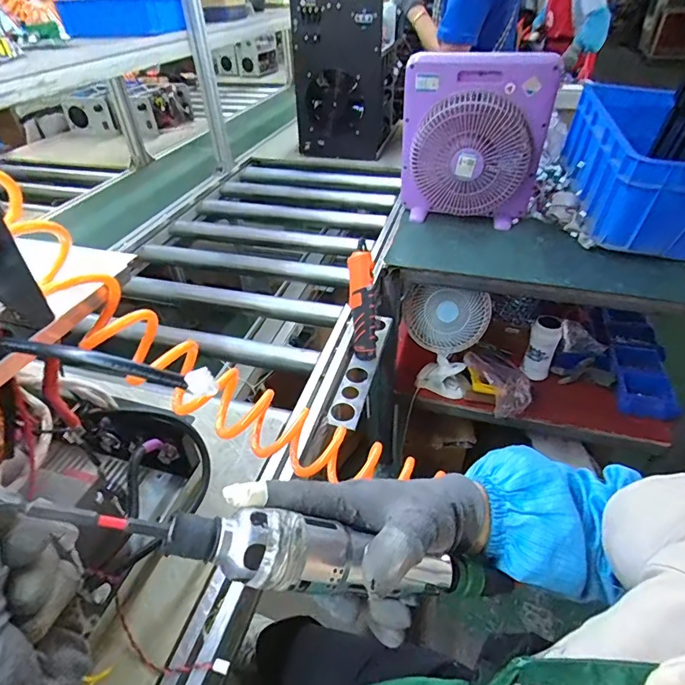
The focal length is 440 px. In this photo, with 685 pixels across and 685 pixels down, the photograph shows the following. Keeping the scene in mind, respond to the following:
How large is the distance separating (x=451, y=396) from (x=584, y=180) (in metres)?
0.624

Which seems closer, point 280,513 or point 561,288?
point 280,513

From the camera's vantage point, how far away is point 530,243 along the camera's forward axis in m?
1.006

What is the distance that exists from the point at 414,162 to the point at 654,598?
943 mm

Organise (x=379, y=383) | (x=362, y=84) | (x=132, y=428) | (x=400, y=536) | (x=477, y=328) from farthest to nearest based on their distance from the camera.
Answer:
(x=362, y=84) → (x=379, y=383) → (x=477, y=328) → (x=132, y=428) → (x=400, y=536)

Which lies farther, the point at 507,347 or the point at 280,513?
the point at 507,347

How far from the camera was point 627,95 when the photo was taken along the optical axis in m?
1.164

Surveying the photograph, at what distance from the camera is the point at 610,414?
3.686 ft

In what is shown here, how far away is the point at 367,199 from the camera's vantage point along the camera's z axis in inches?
53.84

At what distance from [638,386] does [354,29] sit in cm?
126.7

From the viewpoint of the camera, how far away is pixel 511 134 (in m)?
0.928

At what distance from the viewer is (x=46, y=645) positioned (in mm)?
210

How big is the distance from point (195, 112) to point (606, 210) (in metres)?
1.741

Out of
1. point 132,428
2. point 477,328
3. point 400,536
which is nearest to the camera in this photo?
point 400,536

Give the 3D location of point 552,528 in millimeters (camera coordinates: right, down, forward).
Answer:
(152, 135, 319)

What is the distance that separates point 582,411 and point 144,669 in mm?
1082

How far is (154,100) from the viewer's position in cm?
179.8

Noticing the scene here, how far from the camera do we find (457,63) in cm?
89.1

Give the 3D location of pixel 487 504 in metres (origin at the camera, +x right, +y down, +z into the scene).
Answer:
(0.109, 0.122, 0.332)

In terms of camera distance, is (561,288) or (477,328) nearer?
(561,288)

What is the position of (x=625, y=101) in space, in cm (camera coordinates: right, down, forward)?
(75.3, -64.1, 117.2)

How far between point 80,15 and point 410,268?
3.558ft

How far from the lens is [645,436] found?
1078 millimetres
